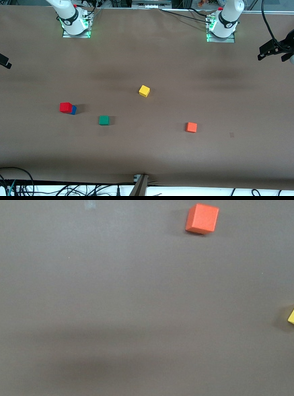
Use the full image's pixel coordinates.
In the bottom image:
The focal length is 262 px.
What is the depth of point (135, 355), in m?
0.638
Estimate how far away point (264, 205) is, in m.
0.591
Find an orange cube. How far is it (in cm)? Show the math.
Location: (201, 219)
Edge pixels: (187, 216), (216, 222)
Size in pixels = sqrt((216 - 187)^2 + (222 - 216)^2) = 30 px
Actual size ≈ 6.3 cm
Distance from the camera = focal length * actual size / size in pixels = 262 * 6.3 / 30 = 55.0 cm
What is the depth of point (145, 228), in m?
0.584
